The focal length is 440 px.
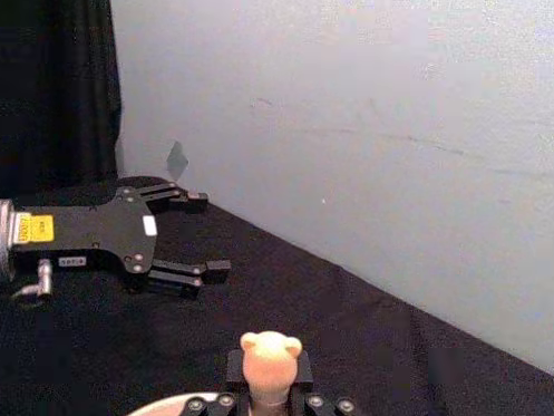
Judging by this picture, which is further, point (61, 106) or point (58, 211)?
point (61, 106)

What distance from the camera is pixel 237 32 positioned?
1.982 feet

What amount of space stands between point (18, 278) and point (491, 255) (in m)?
0.41

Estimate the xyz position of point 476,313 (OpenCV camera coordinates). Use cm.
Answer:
(20.3, 10.8, 45.6)

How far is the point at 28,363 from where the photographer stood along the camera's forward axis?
1.155 ft

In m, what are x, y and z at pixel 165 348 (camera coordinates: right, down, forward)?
(-0.102, 0.128, 0.390)

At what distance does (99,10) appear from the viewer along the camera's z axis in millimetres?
806

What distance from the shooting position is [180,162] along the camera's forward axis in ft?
2.53

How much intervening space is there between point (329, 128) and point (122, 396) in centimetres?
36.5

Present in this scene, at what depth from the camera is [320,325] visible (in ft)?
1.47

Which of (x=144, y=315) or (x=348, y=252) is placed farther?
(x=348, y=252)

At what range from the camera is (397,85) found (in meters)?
0.46

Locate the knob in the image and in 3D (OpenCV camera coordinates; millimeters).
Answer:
[270,363], at (-2, 48, 135)

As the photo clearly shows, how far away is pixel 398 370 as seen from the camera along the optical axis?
0.39 meters

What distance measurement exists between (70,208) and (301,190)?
0.33 m

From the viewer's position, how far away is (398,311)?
47.7cm

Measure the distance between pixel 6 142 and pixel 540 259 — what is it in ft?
2.80

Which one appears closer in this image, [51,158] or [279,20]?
[279,20]
